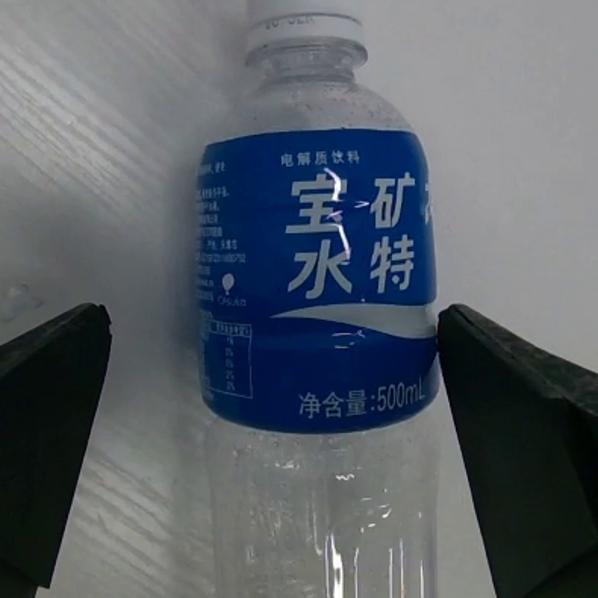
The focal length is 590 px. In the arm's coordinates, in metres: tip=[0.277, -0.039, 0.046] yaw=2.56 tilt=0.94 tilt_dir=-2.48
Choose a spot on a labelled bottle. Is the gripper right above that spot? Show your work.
Labelled bottle: pixel (317, 283)
Going straight down, the gripper lands at: (273, 318)
Offset right in the picture ~ 0.001 m
Offset up in the picture ~ 0.010 m
Picture right, in the arm's axes = (cos(yaw), sin(yaw)) = (cos(2.56), sin(2.56)) = (-0.836, 0.549)
Picture up, in the arm's axes = (-sin(yaw), cos(yaw)) = (-0.549, -0.836)
Move = offset right * picture right + offset up * picture up = 0.001 * (-0.836, 0.549) + 0.010 * (-0.549, -0.836) = (-0.006, -0.008) m
New position = tip + move = (0.277, -0.039) + (-0.006, -0.008) = (0.271, -0.047) m
Length of the move = sqrt((-0.006)**2 + (-0.008)**2) = 0.010 m
Lined up (within 0.02 m)? 0.010 < 0.02, so yes
